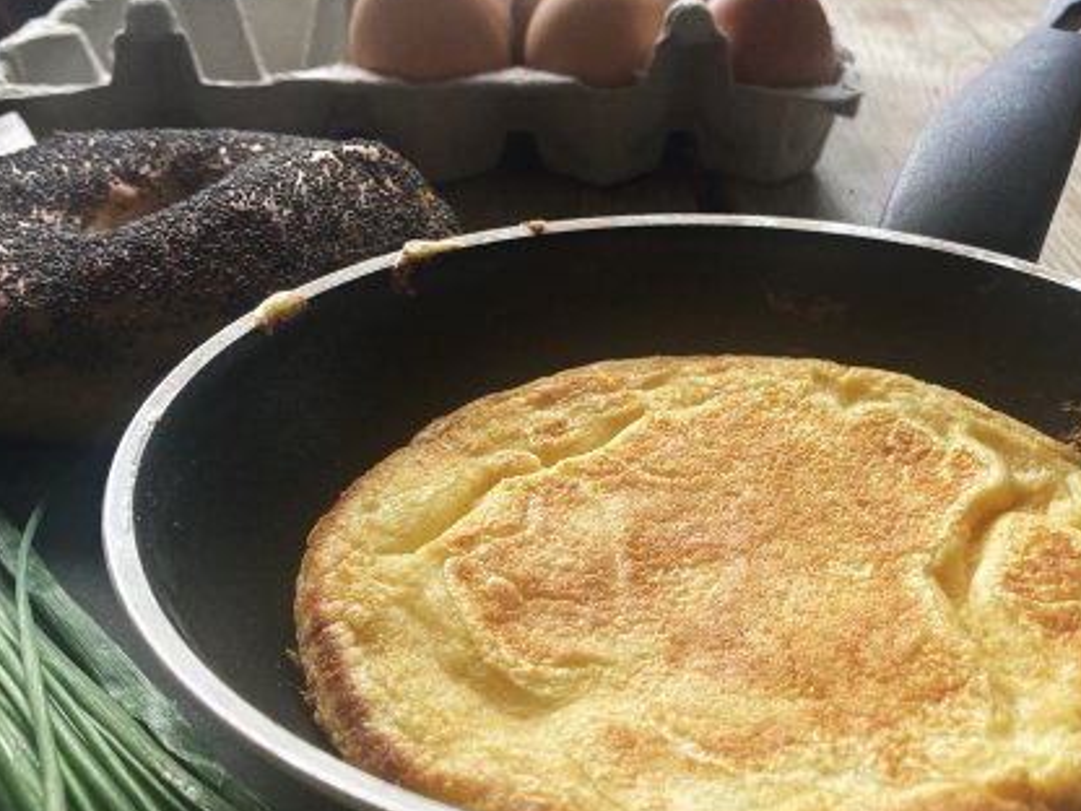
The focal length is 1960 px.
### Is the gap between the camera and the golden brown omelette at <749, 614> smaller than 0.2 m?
Nope

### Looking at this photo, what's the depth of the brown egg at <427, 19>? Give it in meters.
Estimated at 0.565 m.

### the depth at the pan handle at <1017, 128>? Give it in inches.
17.2 in from the camera.

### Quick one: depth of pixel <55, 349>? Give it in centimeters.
Somewhere near 44.1 cm.

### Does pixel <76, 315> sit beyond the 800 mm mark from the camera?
Nope

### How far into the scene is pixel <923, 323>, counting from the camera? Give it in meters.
Roughly 0.424 m from the viewpoint.

